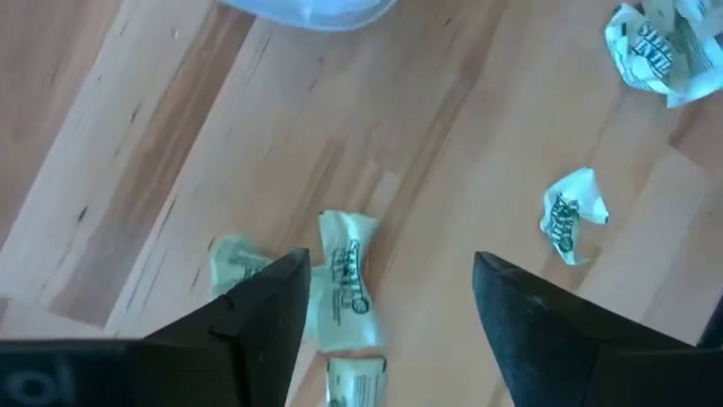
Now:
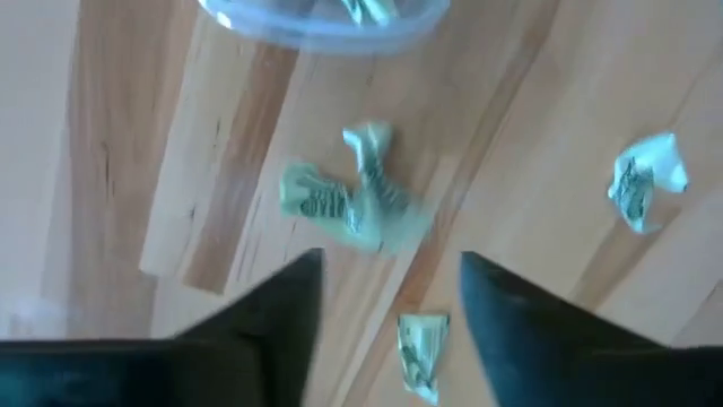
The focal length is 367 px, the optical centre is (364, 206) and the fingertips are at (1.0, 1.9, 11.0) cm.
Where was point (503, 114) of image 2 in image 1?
[442, 139]
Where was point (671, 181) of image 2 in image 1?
[594, 213]
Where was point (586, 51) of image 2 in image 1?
[515, 89]
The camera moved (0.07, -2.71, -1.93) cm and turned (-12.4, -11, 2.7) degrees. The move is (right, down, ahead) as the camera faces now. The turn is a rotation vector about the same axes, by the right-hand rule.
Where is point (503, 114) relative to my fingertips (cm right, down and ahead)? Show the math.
Match in image 1: (442, 139)
Lens distortion: small
With the camera's turn undone = (442, 139) rotated by (12.4, 11, -2.7) degrees = (523, 38)
Disparity in y = 38 − 114 = -76 px
Pixels from centre = 38 − 206 = -168 px
Depth = (focal length × move down − pixels from centre × move ahead) / disparity = (367 × (-2.71) − (-168) × (-1.93)) / (-76) = (-994.57 − 324.24) / (-76) = -1318.81 / (-76) = 17.4 cm
Right of the camera = (x − centre x) × depth / focal length = (503 − 364) × 17.4 / 367 = 6.6 cm
Down from the camera = (y − centre y) × depth / focal length = (114 − 206) × 17.4 / 367 = -4.4 cm
From the fingertips = (right, down, depth) − fingertips = (6.6, -4.4, 17.4) − (1.0, 1.9, 11.0) = (5.6, -6.3, 6.4) cm
Would closing now pinch that exact spot? no
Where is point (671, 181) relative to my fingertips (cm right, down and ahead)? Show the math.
Match in image 1: (594, 213)
Lens distortion: small
With the camera's turn undone = (594, 213) rotated by (12.4, 11, -2.7) degrees = (713, 112)
Disparity in y = 112 − 181 = -69 px
Pixels from centre = 112 − 206 = -94 px
Depth = (focal length × move down − pixels from centre × move ahead) / disparity = (367 × (-2.71) − (-94) × (-1.93)) / (-69) = (-994.57 − 181.42) / (-69) = -1175.99 / (-69) = 17.0 cm
Right of the camera ≈ 14.4 cm
Down from the camera ≈ -1.2 cm
From the fingertips = (right, down, depth) − fingertips = (14.4, -1.2, 17.0) − (1.0, 1.9, 11.0) = (13.4, -3.1, 6.0) cm
Would closing now pinch that exact spot? no
